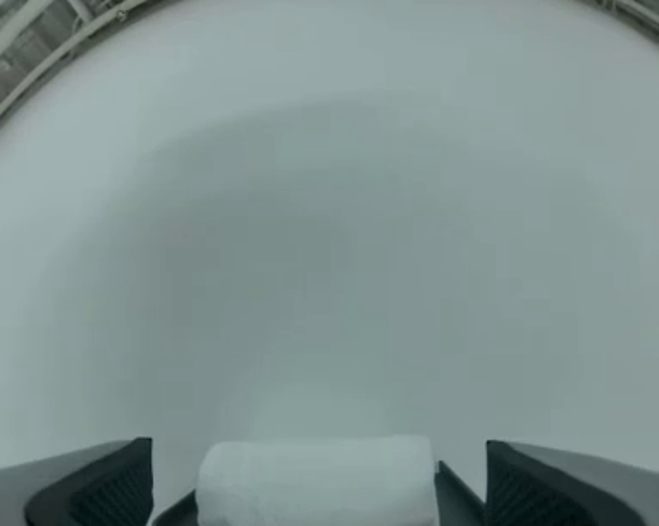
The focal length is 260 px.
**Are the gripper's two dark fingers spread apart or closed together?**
Spread apart

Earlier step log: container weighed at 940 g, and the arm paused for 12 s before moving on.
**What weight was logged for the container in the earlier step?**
940 g

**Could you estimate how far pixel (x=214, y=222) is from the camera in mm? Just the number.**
256

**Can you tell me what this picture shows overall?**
A robot gripper's two dark fingers are on either side of a pale, rounded object at the bottom edge, in front of a large, smooth, pale grey-green surface with a curved rim.

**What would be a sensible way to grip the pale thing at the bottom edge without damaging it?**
Gently, from both sides

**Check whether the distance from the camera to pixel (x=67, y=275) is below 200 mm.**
no

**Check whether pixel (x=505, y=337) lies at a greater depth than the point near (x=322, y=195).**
no

